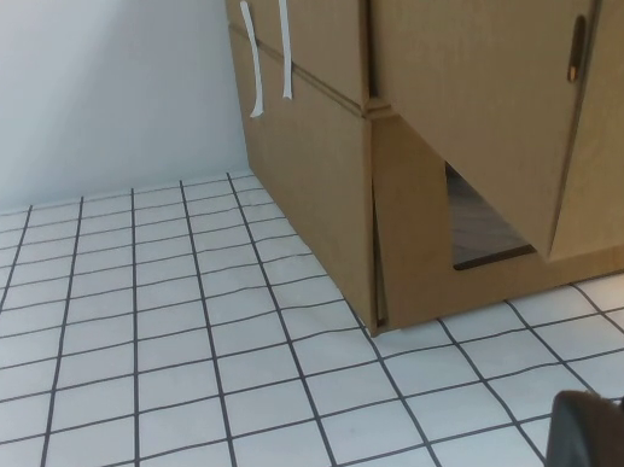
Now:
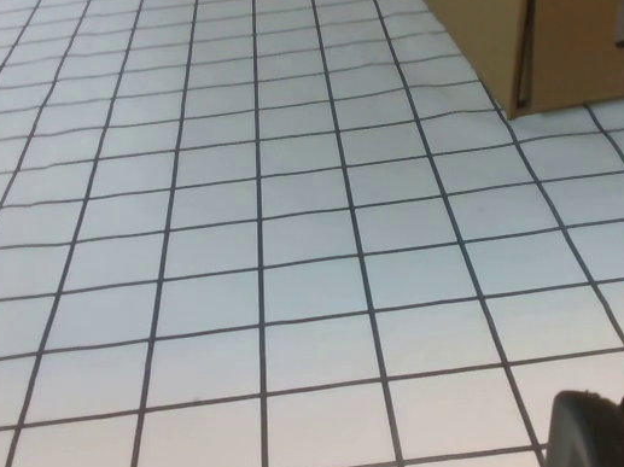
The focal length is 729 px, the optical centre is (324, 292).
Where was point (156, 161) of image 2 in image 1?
[31, 404]
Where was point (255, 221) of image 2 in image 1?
[132, 462]
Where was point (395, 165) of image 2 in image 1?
[270, 390]
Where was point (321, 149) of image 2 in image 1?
[199, 377]
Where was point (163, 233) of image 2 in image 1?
out of view
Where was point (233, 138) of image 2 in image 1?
[111, 372]
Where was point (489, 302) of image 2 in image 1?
out of view
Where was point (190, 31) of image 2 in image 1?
[70, 265]
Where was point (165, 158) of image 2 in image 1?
[41, 400]
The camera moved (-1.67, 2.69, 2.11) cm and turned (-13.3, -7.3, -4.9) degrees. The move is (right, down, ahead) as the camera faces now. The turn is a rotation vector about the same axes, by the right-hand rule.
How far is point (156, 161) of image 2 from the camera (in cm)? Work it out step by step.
Same point in image 1: (31, 404)
Lens distortion: small
Without the rotation = (31, 404) rotated by (13.3, 7.3, 4.9) degrees = (135, 212)
Shift in y = 212 - 161 = 51 px
Pixels from centre = 212 - 292 = -80 px
Depth = (focal length * move down - pixels from centre * move ahead) / shift = (729 * 2.69 - (-80) * 2.11) / 51 = (1961.01 - (-168.8)) / 51 = 2129.81 / 51 = 41.8 cm
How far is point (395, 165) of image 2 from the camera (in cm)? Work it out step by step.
Same point in image 1: (270, 390)
Lens distortion: small
Without the rotation = (270, 390) rotated by (13.3, 7.3, 4.9) degrees = (362, 219)
Shift in y = 219 - 165 = 54 px
Pixels from centre = 219 - 292 = -73 px
Depth = (focal length * move down - pixels from centre * move ahead) / shift = (729 * 2.69 - (-73) * 2.11) / 54 = (1961.01 - (-154.03)) / 54 = 2115.04 / 54 = 39.2 cm
